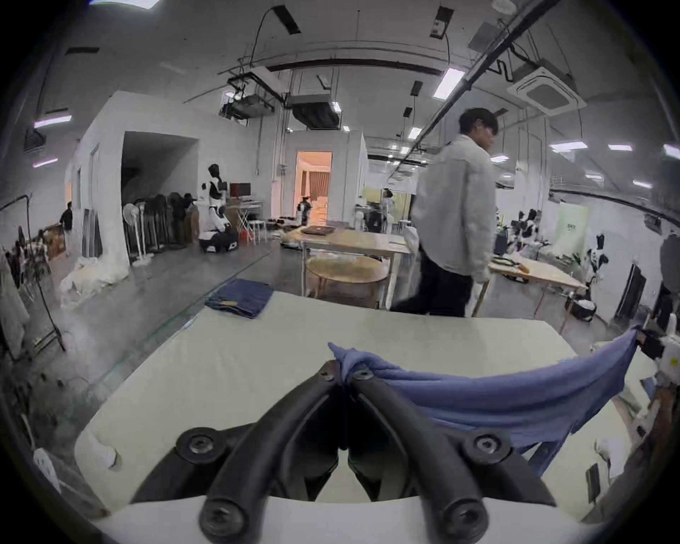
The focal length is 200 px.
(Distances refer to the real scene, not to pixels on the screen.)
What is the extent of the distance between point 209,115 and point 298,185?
3.530m

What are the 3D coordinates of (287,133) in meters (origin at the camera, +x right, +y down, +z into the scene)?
(-1.669, -4.371, 5.287)

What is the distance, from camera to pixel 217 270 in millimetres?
2584

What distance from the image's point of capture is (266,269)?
2746 mm

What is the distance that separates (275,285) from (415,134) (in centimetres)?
684.6

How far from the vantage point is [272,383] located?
0.506 m

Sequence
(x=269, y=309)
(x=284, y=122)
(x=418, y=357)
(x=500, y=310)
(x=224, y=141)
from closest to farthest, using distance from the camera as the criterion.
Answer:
(x=418, y=357)
(x=269, y=309)
(x=500, y=310)
(x=224, y=141)
(x=284, y=122)

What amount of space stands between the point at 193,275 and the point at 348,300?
2161mm

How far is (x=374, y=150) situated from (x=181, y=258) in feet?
25.534

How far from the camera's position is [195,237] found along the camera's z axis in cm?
379.8

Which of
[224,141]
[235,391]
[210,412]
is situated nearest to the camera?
[210,412]

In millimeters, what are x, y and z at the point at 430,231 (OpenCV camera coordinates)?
(479, -213, 991)

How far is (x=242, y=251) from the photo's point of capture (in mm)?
3416

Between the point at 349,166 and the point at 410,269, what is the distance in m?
5.236

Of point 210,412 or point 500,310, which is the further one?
point 500,310

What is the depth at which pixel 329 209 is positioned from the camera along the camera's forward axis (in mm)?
6155

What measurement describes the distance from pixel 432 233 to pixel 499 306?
7.677 ft

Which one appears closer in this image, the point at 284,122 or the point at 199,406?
the point at 199,406

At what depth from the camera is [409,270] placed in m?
1.475

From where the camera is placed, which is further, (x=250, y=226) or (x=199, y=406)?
(x=250, y=226)

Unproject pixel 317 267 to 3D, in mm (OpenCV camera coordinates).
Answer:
(-199, -45, 1823)

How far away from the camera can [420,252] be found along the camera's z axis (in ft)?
4.378

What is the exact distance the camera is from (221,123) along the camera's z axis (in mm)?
3632
